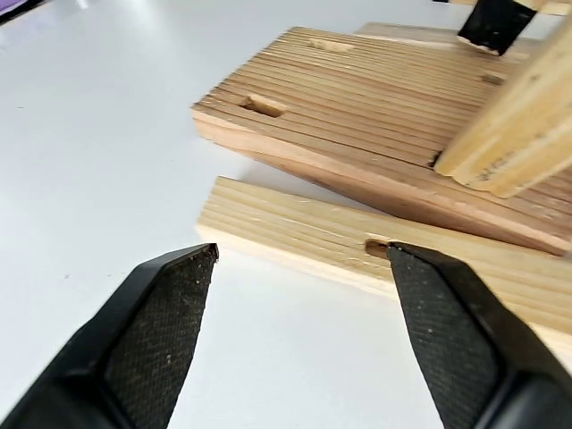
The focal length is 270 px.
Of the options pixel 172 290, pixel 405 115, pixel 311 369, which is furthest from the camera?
pixel 405 115

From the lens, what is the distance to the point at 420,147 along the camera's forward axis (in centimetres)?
16.6

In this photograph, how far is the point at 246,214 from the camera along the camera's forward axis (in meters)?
0.16

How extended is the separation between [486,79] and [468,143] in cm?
11.2

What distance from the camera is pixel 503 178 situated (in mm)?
133

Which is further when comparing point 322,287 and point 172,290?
point 322,287

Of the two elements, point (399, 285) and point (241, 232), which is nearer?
point (399, 285)

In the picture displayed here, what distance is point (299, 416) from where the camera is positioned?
115 millimetres

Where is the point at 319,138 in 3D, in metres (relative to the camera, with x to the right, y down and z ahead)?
(0.017, -0.061, 0.178)

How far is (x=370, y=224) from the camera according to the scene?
147 millimetres

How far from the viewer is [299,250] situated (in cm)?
14.3

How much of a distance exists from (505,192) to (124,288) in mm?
169

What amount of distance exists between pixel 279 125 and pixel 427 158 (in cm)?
9.8

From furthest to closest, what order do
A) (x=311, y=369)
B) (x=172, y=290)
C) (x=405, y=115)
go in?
(x=405, y=115) → (x=311, y=369) → (x=172, y=290)

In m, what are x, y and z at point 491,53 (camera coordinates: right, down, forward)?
(0.158, -0.143, 0.215)

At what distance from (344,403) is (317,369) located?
0.055ft

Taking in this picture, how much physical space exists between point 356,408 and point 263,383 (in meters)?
0.04

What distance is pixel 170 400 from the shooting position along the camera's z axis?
68mm

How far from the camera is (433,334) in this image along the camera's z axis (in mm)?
69

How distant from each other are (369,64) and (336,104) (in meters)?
0.06

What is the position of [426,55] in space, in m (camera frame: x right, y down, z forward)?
(0.112, -0.148, 0.228)

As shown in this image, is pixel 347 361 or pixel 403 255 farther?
pixel 347 361

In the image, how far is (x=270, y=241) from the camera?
0.15 meters
